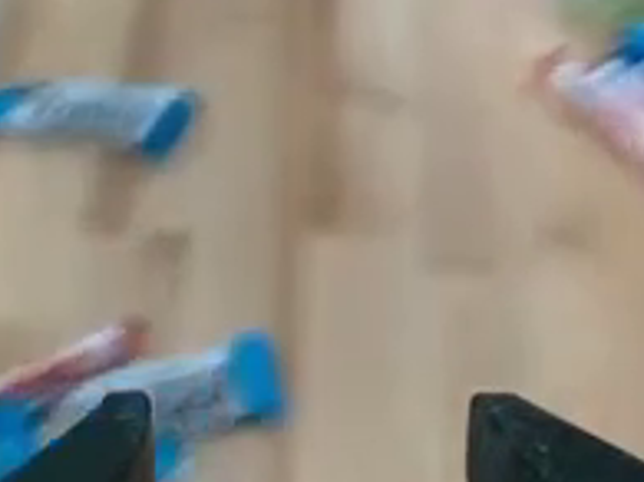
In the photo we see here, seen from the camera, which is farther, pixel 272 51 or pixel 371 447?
pixel 272 51

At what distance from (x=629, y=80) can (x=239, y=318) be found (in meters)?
0.189

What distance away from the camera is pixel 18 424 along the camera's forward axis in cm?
33.6

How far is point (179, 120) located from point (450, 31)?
0.431 ft

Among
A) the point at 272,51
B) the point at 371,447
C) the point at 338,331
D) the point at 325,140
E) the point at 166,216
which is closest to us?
the point at 371,447

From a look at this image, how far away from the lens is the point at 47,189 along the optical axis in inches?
16.69

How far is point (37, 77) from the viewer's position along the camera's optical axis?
47.1cm

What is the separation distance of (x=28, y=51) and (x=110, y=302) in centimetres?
16.0

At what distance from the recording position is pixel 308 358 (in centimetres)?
36.7

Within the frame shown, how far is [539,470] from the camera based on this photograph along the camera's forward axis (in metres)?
0.088

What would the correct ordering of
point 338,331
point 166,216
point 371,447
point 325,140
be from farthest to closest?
point 325,140 > point 166,216 > point 338,331 > point 371,447

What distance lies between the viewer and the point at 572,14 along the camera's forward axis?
0.489m

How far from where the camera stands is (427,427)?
34.7 cm

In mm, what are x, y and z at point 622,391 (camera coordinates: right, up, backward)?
(96, -49, -356)

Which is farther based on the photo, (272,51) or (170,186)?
(272,51)

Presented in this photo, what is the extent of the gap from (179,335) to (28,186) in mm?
102

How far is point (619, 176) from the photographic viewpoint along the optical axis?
0.421 meters

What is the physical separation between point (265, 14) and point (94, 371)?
0.211 metres

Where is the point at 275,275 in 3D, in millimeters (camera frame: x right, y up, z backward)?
(-18, -13, -391)

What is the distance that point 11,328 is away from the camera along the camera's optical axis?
37.7cm

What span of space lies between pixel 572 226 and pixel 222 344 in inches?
5.40

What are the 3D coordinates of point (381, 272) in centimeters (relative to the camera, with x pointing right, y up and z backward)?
(2.0, -1.1, -39.2)
